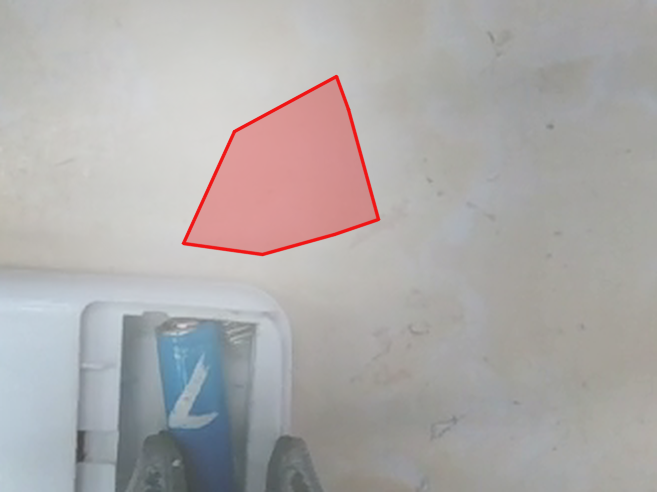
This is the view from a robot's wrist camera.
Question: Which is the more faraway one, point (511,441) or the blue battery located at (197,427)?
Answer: point (511,441)

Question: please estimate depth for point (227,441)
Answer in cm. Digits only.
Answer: 13.8

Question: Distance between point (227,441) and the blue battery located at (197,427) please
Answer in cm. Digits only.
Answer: 0.6

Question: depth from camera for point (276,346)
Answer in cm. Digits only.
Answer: 14.2

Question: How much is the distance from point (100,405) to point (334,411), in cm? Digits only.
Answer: 4.3

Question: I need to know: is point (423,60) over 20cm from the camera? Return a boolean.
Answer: false

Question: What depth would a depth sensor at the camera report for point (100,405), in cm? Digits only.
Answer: 13.3

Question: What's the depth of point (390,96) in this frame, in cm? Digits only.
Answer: 15.2

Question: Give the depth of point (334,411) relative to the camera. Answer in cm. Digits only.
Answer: 15.4

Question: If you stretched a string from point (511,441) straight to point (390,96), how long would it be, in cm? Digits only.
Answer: 6.7

